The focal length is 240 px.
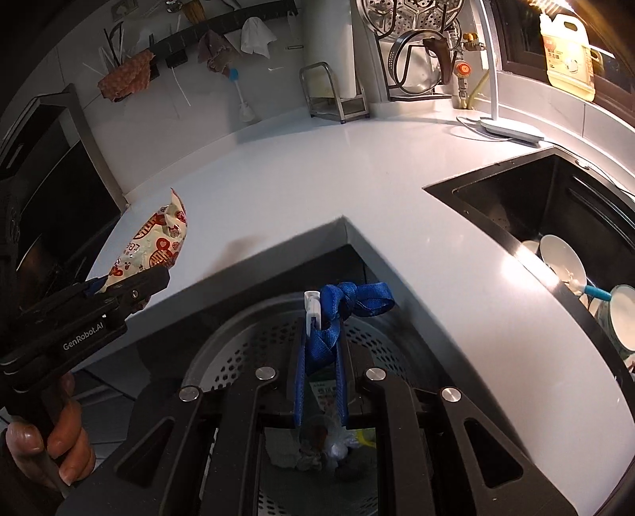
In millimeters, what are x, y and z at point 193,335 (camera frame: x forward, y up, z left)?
(273, -83, 160)

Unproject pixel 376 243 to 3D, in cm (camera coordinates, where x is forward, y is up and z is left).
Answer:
(19.7, 2.2, -4.7)

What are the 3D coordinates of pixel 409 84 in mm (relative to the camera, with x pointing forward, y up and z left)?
(414, 434, -211)

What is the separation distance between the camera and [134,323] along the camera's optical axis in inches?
8.57

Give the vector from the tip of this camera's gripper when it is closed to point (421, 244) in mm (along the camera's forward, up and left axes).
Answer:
(56, 58, -82)

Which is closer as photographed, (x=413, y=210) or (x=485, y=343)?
(x=485, y=343)

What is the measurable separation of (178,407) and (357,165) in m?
0.331

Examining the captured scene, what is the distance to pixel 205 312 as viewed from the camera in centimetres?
25.7

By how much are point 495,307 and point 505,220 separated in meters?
0.259

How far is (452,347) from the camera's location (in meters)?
0.127

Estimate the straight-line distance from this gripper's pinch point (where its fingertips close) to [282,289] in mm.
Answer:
158

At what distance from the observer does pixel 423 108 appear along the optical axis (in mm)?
486

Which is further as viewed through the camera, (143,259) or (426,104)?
(426,104)

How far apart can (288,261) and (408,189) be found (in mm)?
151

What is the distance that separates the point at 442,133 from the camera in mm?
356

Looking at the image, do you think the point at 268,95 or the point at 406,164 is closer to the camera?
the point at 406,164

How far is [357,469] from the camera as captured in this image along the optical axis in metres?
0.291

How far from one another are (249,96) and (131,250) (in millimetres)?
645

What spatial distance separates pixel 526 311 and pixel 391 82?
1.824ft

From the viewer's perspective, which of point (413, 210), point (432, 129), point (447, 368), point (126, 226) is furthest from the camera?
point (126, 226)

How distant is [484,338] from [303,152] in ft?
1.333

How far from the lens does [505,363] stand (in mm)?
104

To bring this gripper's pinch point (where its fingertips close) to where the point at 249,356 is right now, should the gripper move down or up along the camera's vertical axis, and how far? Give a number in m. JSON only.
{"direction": "down", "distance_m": 0.074}

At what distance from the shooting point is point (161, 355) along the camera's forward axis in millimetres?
275

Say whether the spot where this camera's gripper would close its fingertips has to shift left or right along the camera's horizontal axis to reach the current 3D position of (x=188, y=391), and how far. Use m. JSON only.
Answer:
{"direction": "left", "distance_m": 0.043}

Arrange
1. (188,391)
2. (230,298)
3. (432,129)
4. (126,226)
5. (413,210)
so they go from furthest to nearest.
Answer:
(126,226) > (432,129) > (230,298) > (413,210) > (188,391)

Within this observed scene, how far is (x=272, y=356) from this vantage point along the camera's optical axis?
0.092 meters
